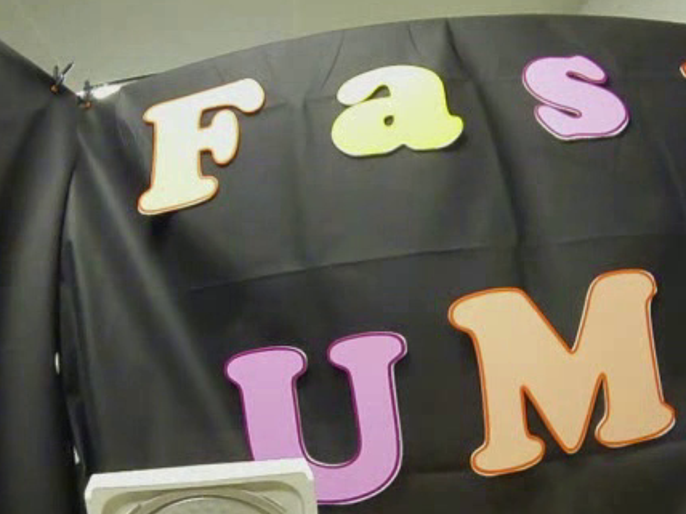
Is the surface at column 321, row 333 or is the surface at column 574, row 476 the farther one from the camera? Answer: surface at column 321, row 333
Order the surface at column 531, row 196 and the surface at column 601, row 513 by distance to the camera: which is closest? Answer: surface at column 601, row 513
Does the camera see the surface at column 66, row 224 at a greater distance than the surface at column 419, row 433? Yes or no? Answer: yes
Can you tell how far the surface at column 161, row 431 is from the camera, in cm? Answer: 78.4
